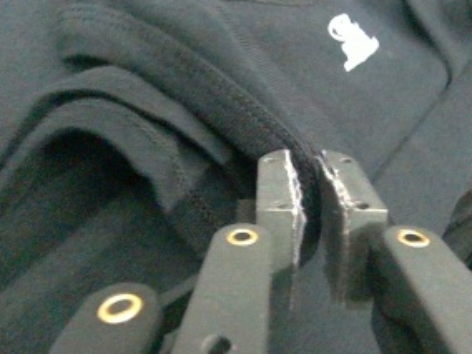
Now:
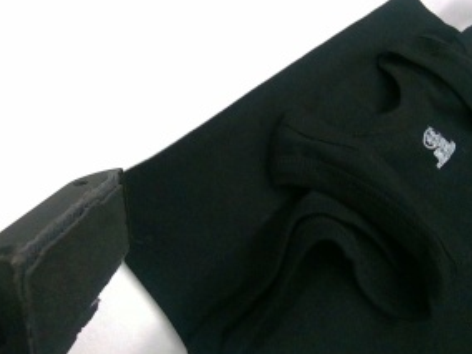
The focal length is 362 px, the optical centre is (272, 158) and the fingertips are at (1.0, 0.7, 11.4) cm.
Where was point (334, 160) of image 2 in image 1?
[149, 11]
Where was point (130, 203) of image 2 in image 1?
out of view
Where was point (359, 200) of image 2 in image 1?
[184, 81]
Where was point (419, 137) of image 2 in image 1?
[324, 21]
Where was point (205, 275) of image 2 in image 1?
out of view
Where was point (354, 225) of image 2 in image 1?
[169, 122]
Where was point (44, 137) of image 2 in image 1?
out of view
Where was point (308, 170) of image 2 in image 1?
[107, 29]
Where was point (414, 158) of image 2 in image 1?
[308, 46]
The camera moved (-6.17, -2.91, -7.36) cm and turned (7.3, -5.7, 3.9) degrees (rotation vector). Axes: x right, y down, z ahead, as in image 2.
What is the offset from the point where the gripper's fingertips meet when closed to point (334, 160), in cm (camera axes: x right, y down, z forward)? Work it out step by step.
Same point in image 1: (149, 11)
Lens distortion: small
Without the rotation = (149, 11) rotated by (-7.3, 5.7, -3.9) degrees = (185, 72)
Parallax in x = 185 - 334 = -149 px
Pixels from centre = 185 - 272 = -87 px
Depth = (focal length · move right - pixels from centre · move ahead) / parallax = (362 · (-6.17) - (-87) · (-7.36)) / (-149) = (-2233.54 - 640.32) / (-149) = -2873.86 / (-149) = 19.3 cm
Right of the camera = (x - centre x) · depth / focal length = (334 - 272) · 19.3 / 362 = 3.3 cm
Down from the camera = (y - centre y) · depth / focal length = (160 - 158) · 19.3 / 362 = 0.1 cm
From the fingertips = (right, down, depth) - fingertips = (3.3, 0.1, 19.3) - (1.0, 0.7, 11.4) = (2.3, -0.6, 7.9) cm
Between the fingers? no
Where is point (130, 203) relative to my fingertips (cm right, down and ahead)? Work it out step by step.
Same point in image 1: out of view, so can't triangulate
Depth ≈ 18.6 cm
Right of the camera = (x - centre x) · depth / focal length = (130 - 272) · 18.6 / 362 = -7.3 cm
Down from the camera = (y - centre y) · depth / focal length = (203 - 158) · 18.6 / 362 = 2.3 cm
From the fingertips = (right, down, depth) - fingertips = (-7.3, 2.3, 18.6) - (1.0, 0.7, 11.4) = (-8.3, 1.6, 7.2) cm
Between the fingers? no
